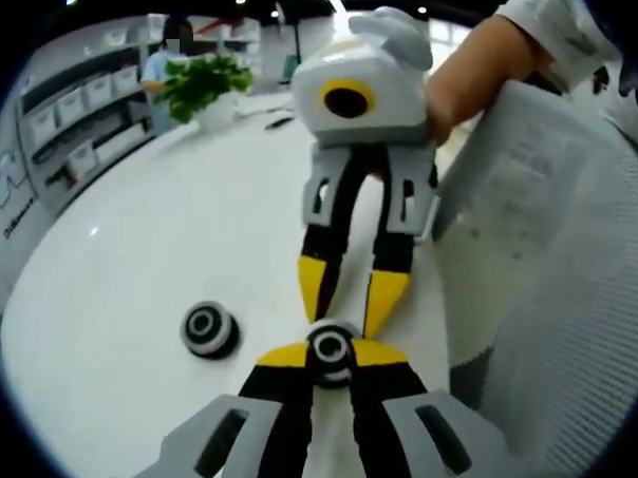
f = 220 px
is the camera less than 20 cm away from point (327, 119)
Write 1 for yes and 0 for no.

1

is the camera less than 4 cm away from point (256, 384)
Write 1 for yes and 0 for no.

0

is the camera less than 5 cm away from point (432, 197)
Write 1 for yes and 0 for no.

0

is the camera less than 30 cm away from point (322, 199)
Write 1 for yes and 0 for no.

1

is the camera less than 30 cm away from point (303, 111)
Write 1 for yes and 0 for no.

1

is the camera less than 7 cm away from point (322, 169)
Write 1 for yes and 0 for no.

0

